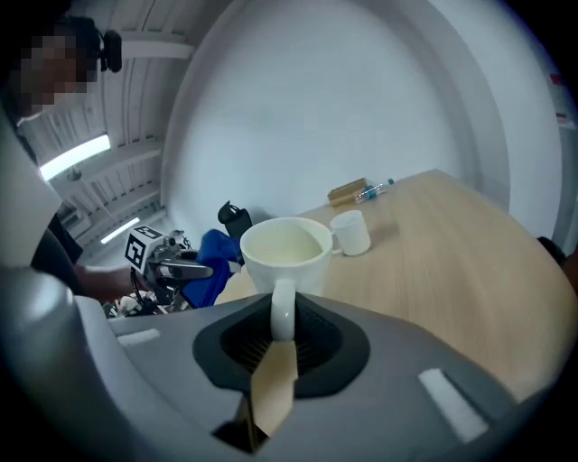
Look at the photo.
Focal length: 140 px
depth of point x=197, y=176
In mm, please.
1529 millimetres.
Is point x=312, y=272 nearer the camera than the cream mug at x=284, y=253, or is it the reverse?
I'd say point x=312, y=272.
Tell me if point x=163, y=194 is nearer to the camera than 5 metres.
yes
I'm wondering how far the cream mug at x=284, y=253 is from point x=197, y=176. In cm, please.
Looks like 194.9 centimetres.
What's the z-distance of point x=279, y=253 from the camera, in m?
0.142 metres, roughly.
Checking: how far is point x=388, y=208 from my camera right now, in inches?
Approximately 17.2 inches.
